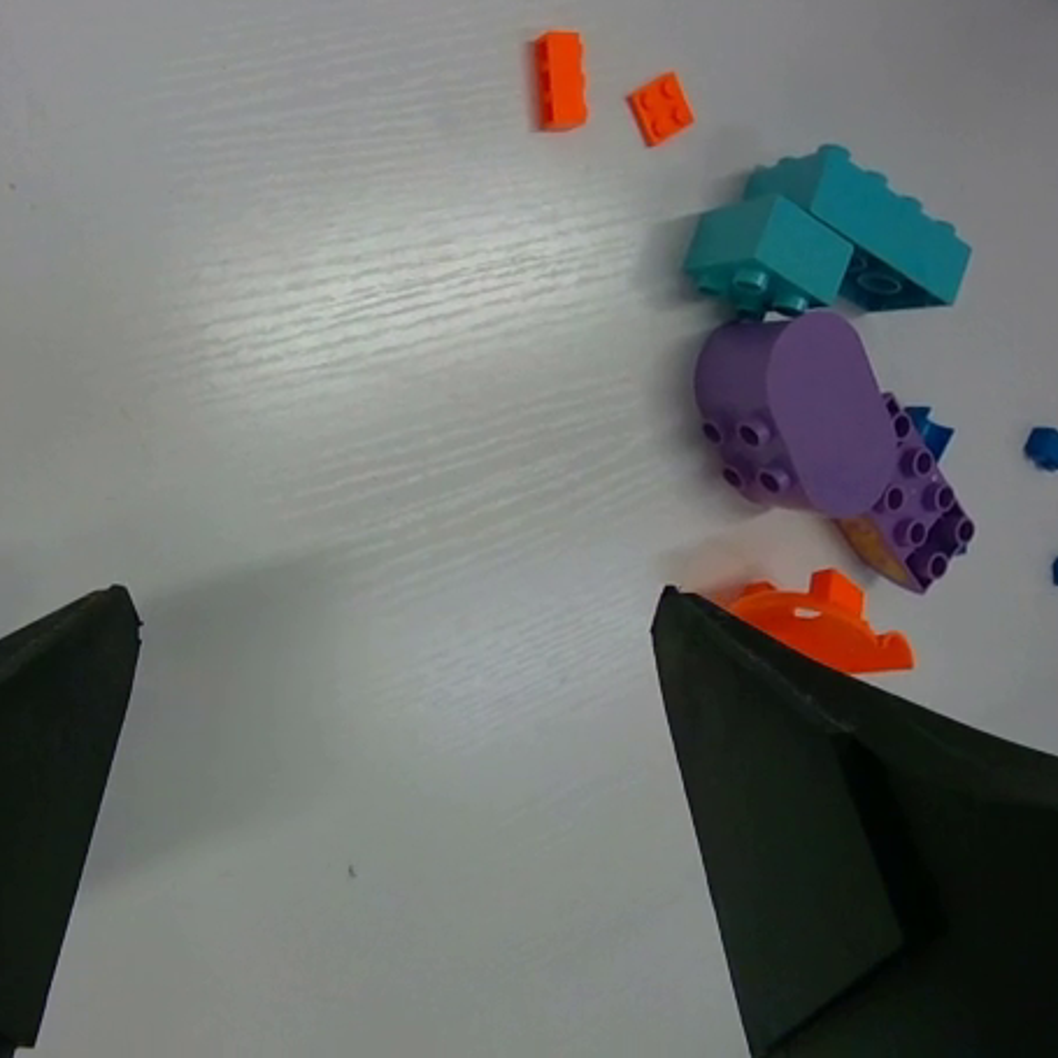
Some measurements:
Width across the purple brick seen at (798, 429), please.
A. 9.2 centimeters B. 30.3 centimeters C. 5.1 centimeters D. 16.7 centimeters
C.
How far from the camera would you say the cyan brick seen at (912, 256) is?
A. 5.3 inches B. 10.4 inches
B.
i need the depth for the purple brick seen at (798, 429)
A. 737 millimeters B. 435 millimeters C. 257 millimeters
C.
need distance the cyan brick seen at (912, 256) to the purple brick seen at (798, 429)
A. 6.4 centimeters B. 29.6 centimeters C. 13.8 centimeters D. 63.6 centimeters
A.
